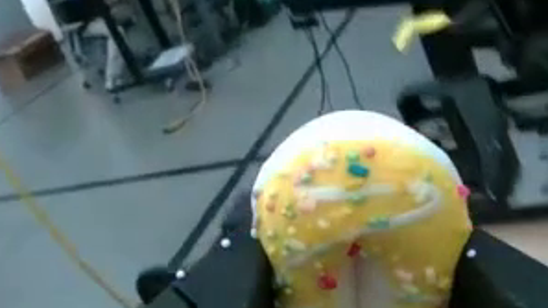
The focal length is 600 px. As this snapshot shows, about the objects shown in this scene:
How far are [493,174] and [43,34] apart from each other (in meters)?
5.731

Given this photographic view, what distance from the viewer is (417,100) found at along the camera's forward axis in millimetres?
344

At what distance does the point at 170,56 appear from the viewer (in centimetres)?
427.2

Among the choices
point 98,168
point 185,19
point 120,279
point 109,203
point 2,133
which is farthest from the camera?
point 2,133

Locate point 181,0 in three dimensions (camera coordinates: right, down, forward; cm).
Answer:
(-65.0, -108.2, 418.6)

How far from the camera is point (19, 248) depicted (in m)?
2.897

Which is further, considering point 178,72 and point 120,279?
point 178,72

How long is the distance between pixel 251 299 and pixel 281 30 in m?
4.392

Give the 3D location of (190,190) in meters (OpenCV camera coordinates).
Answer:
(-0.373, 0.163, 2.717)

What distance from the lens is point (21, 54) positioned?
541.0cm

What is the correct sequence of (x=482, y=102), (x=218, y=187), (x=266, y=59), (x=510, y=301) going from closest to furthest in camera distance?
1. (x=510, y=301)
2. (x=482, y=102)
3. (x=218, y=187)
4. (x=266, y=59)

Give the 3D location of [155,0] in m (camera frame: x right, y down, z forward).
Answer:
(-0.830, -1.080, 4.180)

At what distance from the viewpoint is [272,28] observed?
14.786ft

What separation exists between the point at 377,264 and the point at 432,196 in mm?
12

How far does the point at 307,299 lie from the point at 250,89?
3.507 meters

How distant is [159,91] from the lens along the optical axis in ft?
13.939

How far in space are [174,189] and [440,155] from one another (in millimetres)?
2762

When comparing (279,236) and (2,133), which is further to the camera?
(2,133)

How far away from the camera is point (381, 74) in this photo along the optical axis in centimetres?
291.8

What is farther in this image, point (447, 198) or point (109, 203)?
point (109, 203)

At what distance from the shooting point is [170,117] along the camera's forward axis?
3.674m

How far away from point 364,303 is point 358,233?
0.010 metres

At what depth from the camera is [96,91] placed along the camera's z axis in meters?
4.802
